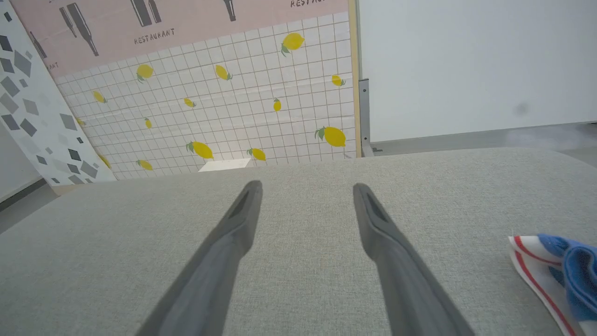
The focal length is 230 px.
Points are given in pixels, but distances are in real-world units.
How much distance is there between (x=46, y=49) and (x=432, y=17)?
1.530 metres

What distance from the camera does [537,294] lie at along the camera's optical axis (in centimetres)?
17.4

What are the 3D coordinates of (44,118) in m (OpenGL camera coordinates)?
(-1.254, 0.245, -1.067)

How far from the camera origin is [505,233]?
228 mm

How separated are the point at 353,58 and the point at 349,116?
0.197 metres

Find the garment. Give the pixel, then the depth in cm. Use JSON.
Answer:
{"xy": [554, 270], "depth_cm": 17.1}

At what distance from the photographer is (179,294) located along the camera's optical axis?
0.059m

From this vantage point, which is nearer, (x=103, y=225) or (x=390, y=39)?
(x=103, y=225)

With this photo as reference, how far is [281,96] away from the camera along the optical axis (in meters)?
0.869

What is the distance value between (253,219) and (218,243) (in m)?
0.018

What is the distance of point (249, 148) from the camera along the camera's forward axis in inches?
39.55

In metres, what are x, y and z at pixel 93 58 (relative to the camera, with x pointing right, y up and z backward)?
(-0.827, 0.434, -0.882)

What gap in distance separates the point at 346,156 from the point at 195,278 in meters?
0.914

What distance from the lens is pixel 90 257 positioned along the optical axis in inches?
11.72

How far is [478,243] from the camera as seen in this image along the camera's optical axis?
0.223 m

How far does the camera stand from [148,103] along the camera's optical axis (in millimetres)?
954

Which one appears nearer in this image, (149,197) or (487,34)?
(149,197)

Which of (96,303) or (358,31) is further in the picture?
(358,31)
